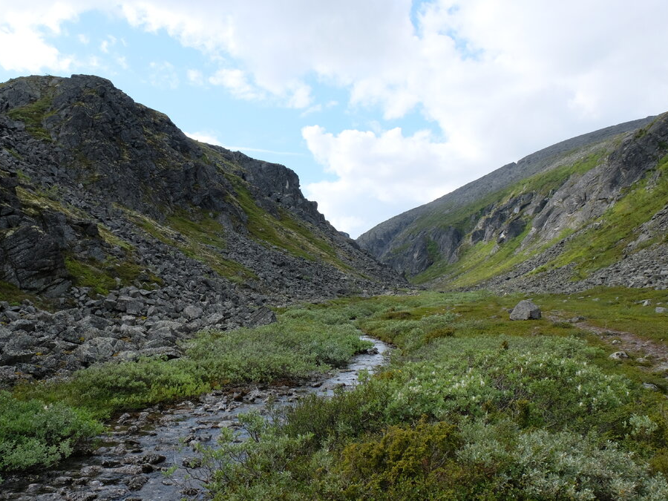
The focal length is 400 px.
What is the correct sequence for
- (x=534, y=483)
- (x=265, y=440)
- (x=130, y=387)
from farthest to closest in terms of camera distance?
1. (x=130, y=387)
2. (x=265, y=440)
3. (x=534, y=483)

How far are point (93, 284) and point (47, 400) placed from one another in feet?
78.1

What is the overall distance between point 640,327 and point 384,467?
32.3 m

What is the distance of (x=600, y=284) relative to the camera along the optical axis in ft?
247

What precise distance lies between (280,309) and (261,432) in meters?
46.5

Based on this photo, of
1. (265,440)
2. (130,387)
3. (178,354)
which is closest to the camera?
(265,440)

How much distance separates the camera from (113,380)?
18.5 m

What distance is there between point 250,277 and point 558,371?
213 feet

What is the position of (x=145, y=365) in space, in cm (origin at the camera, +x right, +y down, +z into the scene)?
(-1035, 628, 2088)

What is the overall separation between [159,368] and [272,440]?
1253cm

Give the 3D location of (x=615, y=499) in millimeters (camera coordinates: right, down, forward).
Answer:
(5617, 5039, 8778)

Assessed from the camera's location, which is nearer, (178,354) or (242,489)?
(242,489)

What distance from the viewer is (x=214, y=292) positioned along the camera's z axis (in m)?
52.8

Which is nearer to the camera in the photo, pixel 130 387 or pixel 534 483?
pixel 534 483

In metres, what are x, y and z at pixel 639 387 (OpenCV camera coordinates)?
(12.93, 5.85, 18.73)

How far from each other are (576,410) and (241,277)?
65132mm

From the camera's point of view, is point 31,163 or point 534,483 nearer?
point 534,483

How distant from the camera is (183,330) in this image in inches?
1312

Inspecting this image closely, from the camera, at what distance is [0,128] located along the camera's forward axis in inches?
2754

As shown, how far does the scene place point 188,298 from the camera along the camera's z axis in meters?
45.8

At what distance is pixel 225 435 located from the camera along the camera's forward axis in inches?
439

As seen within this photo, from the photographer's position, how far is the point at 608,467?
946 cm

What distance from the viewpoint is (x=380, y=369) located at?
2577cm
